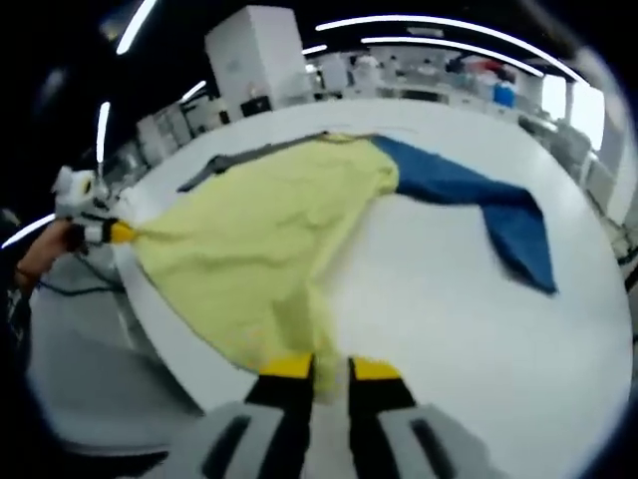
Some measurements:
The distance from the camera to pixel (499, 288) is 12.5 cm.
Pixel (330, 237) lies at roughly 18.3 cm from the camera.
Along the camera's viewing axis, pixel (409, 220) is 19.2 cm out.
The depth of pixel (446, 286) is 13.9 cm.
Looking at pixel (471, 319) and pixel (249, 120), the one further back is pixel (249, 120).
